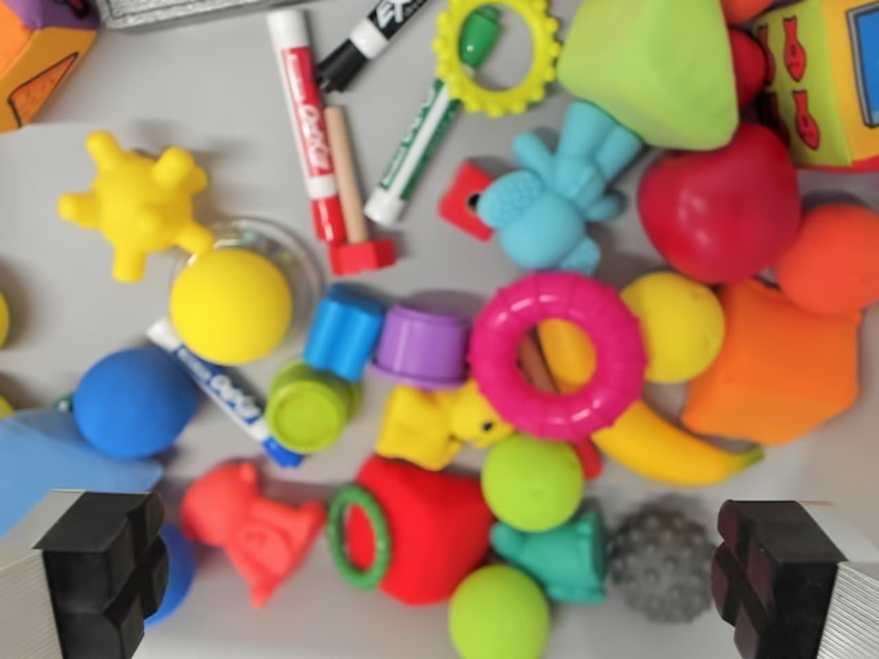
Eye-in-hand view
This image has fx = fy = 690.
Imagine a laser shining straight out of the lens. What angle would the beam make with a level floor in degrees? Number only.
72
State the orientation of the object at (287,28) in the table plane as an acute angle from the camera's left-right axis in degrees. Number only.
81
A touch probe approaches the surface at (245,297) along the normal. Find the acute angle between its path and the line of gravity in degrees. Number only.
43
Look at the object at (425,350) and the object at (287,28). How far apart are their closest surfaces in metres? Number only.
0.046
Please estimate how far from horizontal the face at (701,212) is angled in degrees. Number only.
22
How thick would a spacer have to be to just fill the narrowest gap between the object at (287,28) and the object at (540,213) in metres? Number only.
0.077
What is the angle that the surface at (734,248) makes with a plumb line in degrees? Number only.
74
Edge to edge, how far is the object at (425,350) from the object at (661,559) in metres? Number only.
0.146
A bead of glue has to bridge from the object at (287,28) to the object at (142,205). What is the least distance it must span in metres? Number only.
0.049
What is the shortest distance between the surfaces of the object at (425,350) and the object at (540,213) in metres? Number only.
0.043
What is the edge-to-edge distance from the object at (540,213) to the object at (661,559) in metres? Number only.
0.164
